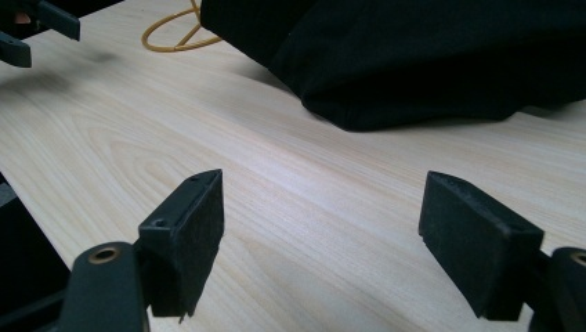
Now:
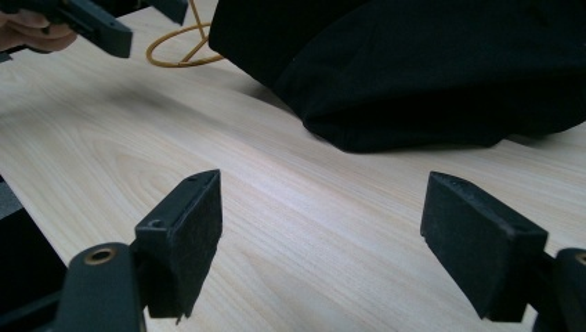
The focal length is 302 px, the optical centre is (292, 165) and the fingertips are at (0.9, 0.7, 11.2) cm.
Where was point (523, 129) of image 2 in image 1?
[537, 99]
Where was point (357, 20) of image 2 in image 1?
out of view
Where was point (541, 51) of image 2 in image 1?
[561, 9]
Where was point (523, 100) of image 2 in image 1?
[539, 66]
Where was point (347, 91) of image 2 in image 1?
[347, 65]
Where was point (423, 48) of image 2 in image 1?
[428, 13]
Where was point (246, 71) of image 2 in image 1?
[242, 50]
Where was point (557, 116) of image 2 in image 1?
[576, 83]
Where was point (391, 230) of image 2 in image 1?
[396, 210]
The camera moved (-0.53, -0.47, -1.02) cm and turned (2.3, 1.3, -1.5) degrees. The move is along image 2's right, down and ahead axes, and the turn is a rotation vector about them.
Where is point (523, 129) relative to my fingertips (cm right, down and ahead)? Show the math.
In image 1: (537, 99)
Lens distortion: small
Corrected for the turn = (537, 99) rotated by (-2.3, -1.3, 1.5) degrees = (526, 119)
Disparity in y = 119 − 129 = -10 px
Pixels from centre = 119 − 165 = -46 px
Depth = (focal length × move down − pixels from centre × move ahead) ÷ disparity = (302 × (-0.47) − (-46) × (-1.02)) ÷ (-10) = (-141.94 − 46.92) ÷ (-10) = -188.86 ÷ (-10) = 18.9 cm
Right of the camera ≈ 14.6 cm
Down from the camera ≈ -2.3 cm
From the fingertips = (right, down, depth) − fingertips = (14.6, -2.3, 18.9) − (0.9, 0.7, 11.2) = (13.7, -3.0, 7.7) cm
Between the fingers? no
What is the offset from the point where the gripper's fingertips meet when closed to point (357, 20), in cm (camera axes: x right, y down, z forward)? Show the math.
In image 1: out of view, so can't triangulate
Depth ≈ 18.9 cm
Right of the camera = (x − centre x) × depth ÷ focal length = (357 − 292) × 18.9 ÷ 302 = 4.1 cm
Down from the camera = (y − centre y) × depth ÷ focal length = (20 − 165) × 18.9 ÷ 302 = -9.1 cm
From the fingertips = (right, down, depth) − fingertips = (4.1, -9.1, 18.9) − (0.9, 0.7, 11.2) = (3.2, -9.8, 7.7) cm
Between the fingers? no
